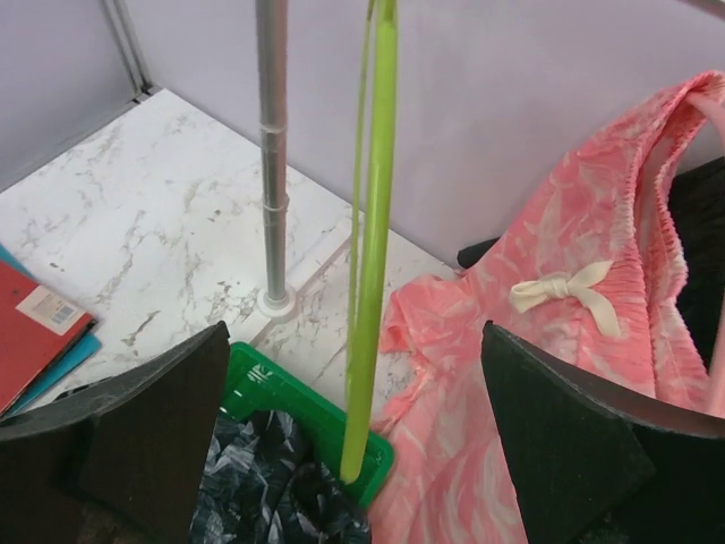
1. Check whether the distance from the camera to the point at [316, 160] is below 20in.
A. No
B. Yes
A
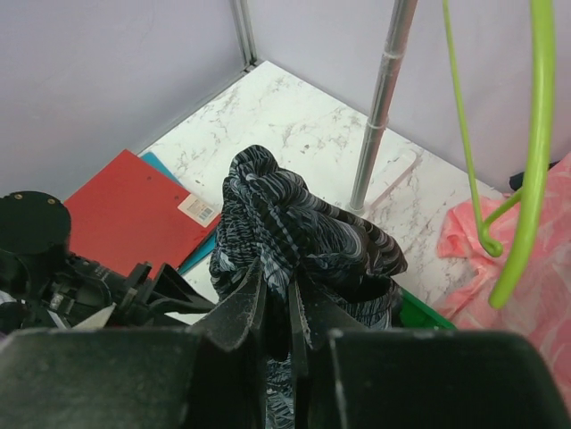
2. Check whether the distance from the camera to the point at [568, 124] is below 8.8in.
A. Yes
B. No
B
